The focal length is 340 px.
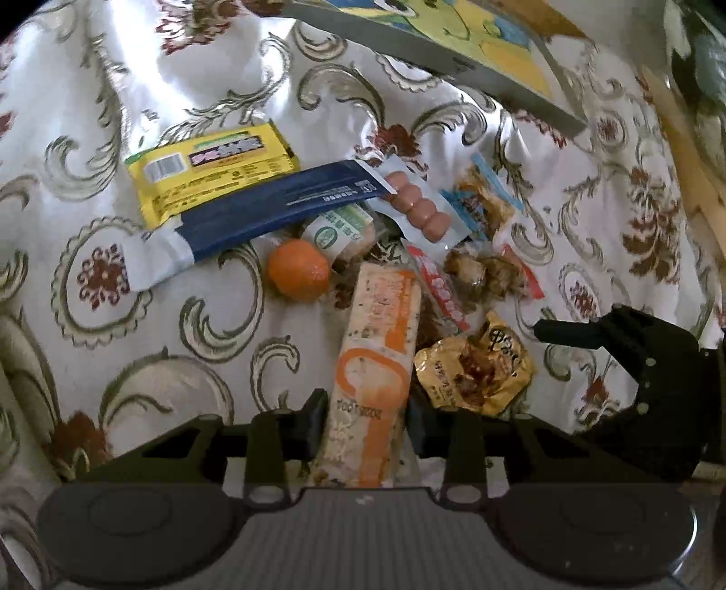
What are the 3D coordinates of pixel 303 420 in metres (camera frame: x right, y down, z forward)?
(-0.020, 0.034, 0.103)

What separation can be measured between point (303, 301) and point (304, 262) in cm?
2.4

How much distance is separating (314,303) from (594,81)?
1.775ft

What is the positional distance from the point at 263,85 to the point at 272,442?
238 mm

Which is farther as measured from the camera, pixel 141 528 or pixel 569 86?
pixel 569 86

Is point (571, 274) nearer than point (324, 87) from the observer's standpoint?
No

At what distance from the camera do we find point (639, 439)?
0.366 ft

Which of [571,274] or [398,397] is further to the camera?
[571,274]

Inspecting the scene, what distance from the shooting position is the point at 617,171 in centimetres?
33.1

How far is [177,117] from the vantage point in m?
0.172

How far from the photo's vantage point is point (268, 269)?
17.6cm

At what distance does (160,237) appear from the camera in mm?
158

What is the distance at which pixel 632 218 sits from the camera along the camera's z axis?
319mm

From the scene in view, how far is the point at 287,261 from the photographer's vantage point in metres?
0.173

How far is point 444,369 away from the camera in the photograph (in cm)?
19.4

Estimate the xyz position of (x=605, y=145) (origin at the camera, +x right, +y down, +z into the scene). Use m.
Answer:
(0.339, -0.241, 0.341)

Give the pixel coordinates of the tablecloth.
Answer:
(218, 77)

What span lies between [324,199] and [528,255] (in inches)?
7.72
